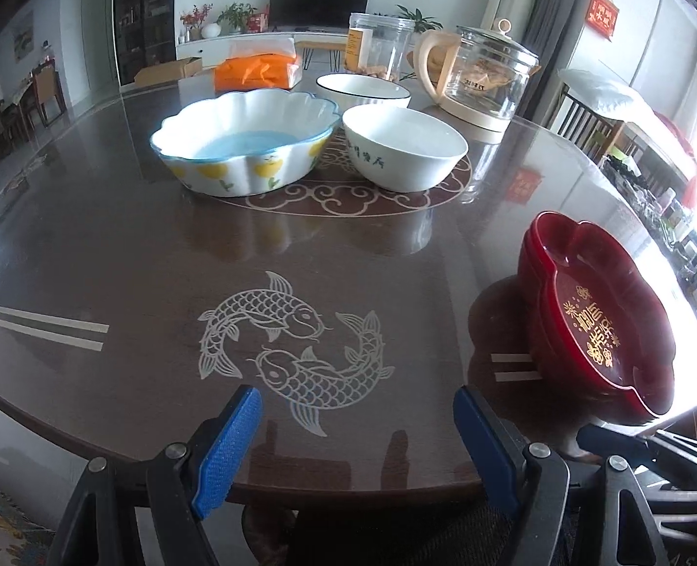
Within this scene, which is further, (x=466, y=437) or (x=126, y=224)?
(x=126, y=224)

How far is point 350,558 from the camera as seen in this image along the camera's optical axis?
0.391 ft

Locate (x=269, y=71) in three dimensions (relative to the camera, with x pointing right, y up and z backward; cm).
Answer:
(-13.5, 36.1, -40.6)

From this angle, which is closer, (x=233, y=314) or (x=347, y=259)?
(x=233, y=314)

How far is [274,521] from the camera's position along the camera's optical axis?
369 millimetres

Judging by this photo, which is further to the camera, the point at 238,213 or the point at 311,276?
the point at 238,213

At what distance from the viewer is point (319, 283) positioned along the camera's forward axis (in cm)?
19.2

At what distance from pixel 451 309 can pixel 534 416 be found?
9.2cm

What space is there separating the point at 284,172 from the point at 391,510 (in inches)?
9.33

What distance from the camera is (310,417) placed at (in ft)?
0.46

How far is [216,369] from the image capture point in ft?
0.49

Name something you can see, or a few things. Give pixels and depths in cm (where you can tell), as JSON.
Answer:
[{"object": "dark-rimmed white bowl", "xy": [363, 89], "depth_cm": 34.4}, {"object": "plain white bowl", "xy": [403, 147]}, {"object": "glass kettle", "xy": [479, 83]}, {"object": "clear jar", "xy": [379, 46]}, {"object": "orange tissue pack", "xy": [256, 68], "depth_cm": 40.0}, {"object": "fish inlay", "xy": [304, 379], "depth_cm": 15.3}]

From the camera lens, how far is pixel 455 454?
0.14 metres

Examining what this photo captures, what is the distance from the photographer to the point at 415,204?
258 millimetres

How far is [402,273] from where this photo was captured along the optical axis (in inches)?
8.09

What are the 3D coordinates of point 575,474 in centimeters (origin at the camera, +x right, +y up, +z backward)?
(6.9, -5.6, -5.8)

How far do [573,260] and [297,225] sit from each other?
0.24 metres

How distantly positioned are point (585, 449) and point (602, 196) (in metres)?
0.51
